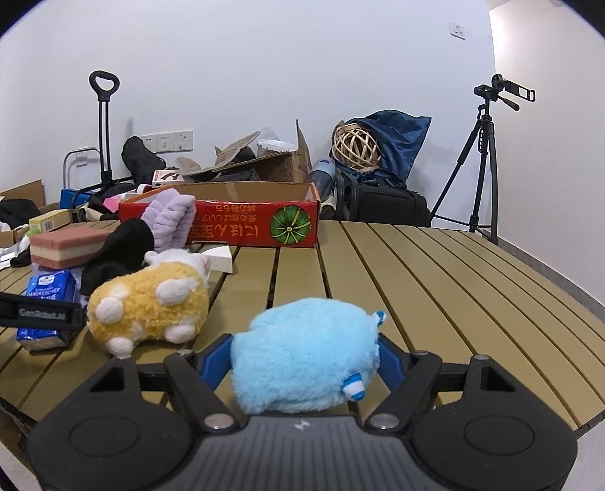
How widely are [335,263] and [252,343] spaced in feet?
0.882

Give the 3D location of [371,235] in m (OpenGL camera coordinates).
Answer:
(0.123, 0.068, -0.503)

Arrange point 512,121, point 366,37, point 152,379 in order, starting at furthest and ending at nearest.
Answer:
point 512,121, point 366,37, point 152,379

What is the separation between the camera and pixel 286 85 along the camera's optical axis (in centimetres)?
95.6

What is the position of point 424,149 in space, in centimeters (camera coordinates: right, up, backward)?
(52.7, 54.2, -107.4)

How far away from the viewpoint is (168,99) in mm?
941

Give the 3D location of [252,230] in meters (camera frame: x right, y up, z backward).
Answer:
(-0.075, 0.062, -0.405)

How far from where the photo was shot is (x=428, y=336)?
0.228 metres

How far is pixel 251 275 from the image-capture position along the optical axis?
0.333m

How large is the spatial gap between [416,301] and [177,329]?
235 millimetres

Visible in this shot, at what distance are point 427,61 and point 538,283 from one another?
3.665 ft

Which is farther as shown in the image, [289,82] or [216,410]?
[289,82]

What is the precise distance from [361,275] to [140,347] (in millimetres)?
258

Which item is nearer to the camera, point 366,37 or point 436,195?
point 366,37

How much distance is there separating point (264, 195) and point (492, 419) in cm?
60.7

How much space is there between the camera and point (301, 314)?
5.18 inches

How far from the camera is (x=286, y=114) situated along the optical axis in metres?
1.006

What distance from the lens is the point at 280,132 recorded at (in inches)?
40.82

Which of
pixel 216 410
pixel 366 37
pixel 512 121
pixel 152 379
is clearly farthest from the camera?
pixel 512 121

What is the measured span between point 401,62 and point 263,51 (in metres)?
0.588

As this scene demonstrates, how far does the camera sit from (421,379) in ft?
0.248

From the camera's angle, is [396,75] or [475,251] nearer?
[475,251]

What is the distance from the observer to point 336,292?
0.980ft
